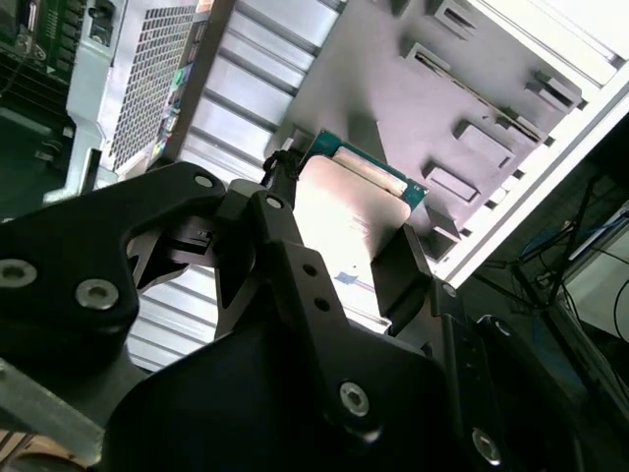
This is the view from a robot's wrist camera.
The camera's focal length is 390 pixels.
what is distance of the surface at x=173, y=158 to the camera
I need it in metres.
0.376 m

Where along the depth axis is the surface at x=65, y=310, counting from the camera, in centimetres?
5.9 cm

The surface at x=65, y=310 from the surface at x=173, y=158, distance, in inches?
13.5 in

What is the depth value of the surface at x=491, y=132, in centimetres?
35.9 cm

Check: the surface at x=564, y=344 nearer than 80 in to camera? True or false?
true

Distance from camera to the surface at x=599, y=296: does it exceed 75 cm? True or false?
true

